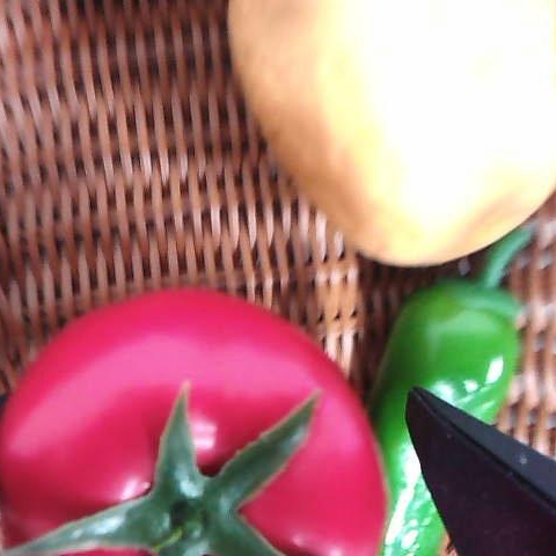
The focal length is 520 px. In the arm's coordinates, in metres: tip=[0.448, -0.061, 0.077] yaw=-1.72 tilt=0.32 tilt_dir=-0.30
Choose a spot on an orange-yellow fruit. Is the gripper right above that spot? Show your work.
Orange-yellow fruit: pixel (402, 117)
Going straight down, the gripper lands at: (219, 405)
Offset right in the picture ≈ 0.036 m
Offset up in the picture ≈ 0.063 m
Picture right, in the arm's axes = (cos(yaw), sin(yaw)) = (cos(-1.72), sin(-1.72)) = (-0.149, -0.989)
Picture up, in the arm's axes = (-sin(yaw), cos(yaw)) = (0.989, -0.149)
Move = offset right * picture right + offset up * picture up = 0.036 * (-0.149, -0.989) + 0.063 * (0.989, -0.149) = (0.057, -0.045) m
Target = tip + move = (0.448, -0.061) + (0.057, -0.045) = (0.505, -0.106) m
Distance to move = sqrt(0.057^2 + (-0.045)^2) = 0.073 m
Lined up (within 0.02 m)? 0.073 >= 0.02, so no
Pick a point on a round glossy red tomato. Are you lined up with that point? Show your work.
Round glossy red tomato: pixel (182, 433)
Going straight down, the gripper lands at: (219, 405)
Offset right in the picture ≈ -0.008 m
Offset up in the picture ≈ 0.005 m (as if seen from straight overhead; perspective puts the point's pixel below the landing spot)
Picture right, in the arm's axes = (cos(yaw), sin(yaw)) = (cos(-1.72), sin(-1.72)) = (-0.149, -0.989)
Picture up, in the arm's axes = (-sin(yaw), cos(yaw)) = (0.989, -0.149)
Move = offset right * picture right + offset up * picture up = -0.008 * (-0.149, -0.989) + 0.005 * (0.989, -0.149) = (0.006, 0.007) m
Target = tip + move = (0.448, -0.061) + (0.006, 0.007) = (0.454, -0.054) m
Distance to move = sqrt(0.006^2 + 0.007^2) = 0.009 m
Lined up (within 0.02 m)? 0.009 < 0.02, so yes
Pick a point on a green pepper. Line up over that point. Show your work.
Green pepper: pixel (445, 381)
Going straight down, the gripper lands at: (219, 405)
Offset right in the picture ≈ 0.058 m
Offset up in the picture ≈ 0.004 m
Picture right, in the arm's axes = (cos(yaw), sin(yaw)) = (cos(-1.72), sin(-1.72)) = (-0.149, -0.989)
Picture up, in the arm's axes = (-sin(yaw), cos(yaw)) = (0.989, -0.149)
Move = offset right * picture right + offset up * picture up = 0.058 * (-0.149, -0.989) + 0.004 * (0.989, -0.149) = (-0.005, -0.058) m
Target = tip + move = (0.448, -0.061) + (-0.005, -0.058) = (0.443, -0.119) m
Distance to move = sqrt((-0.005)^2 + (-0.058)^2) = 0.058 m
Lined up before the move (within 0.02 m)? 0.058 >= 0.02, so no
